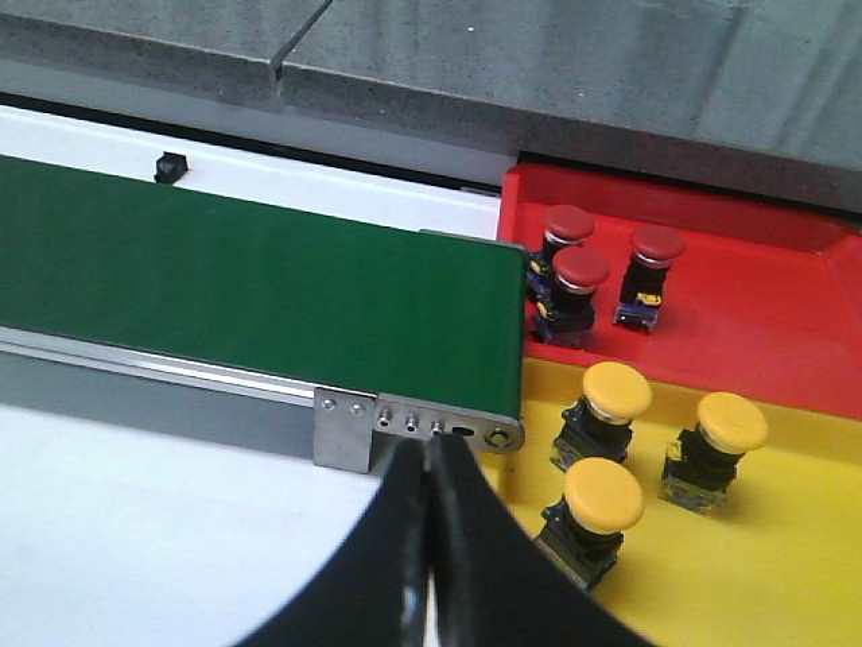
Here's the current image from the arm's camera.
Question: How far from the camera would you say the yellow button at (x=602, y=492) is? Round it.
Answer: approx. 31 centimetres

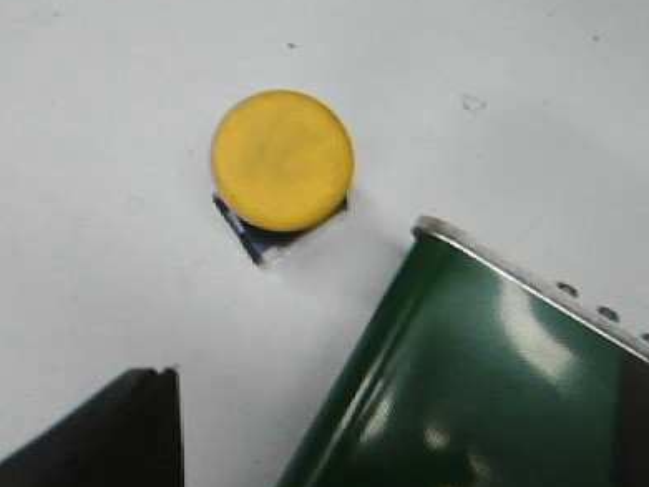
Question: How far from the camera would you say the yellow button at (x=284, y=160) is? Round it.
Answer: approx. 22 centimetres

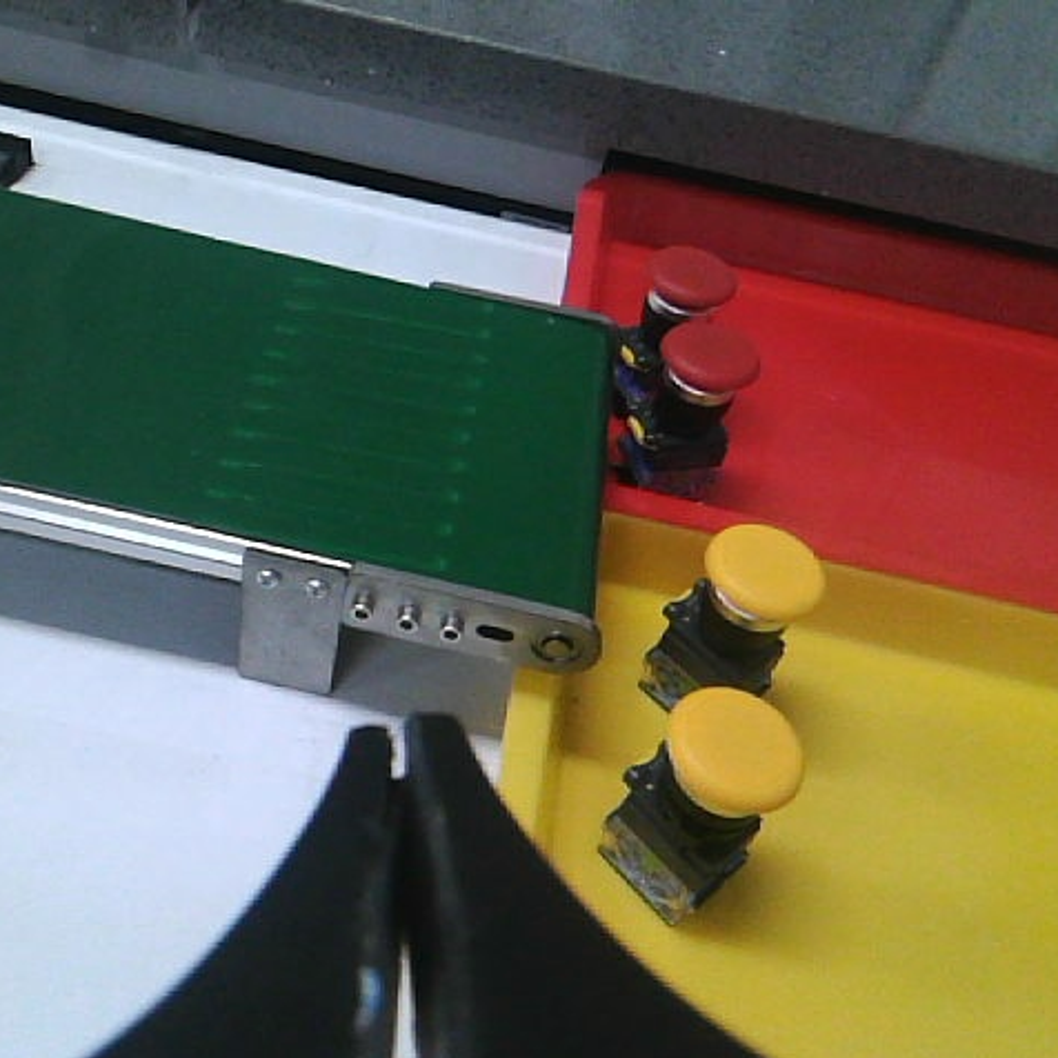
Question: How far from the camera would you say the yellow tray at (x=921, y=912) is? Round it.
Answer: approx. 35 centimetres

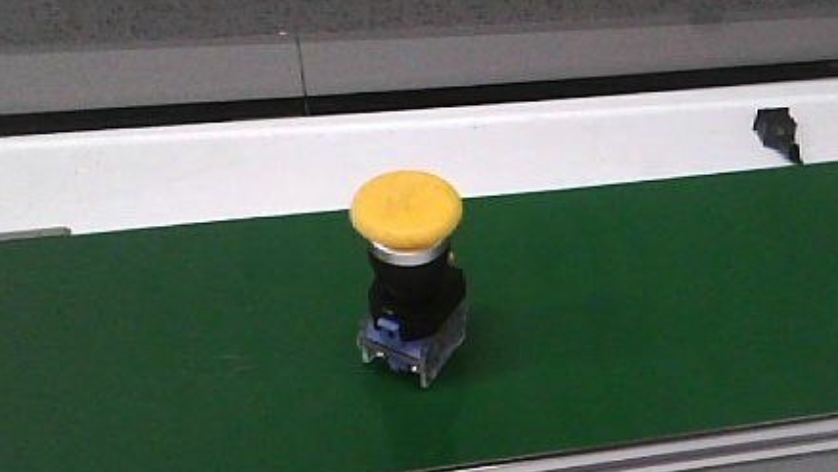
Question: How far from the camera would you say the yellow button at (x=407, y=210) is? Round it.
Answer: approx. 31 centimetres

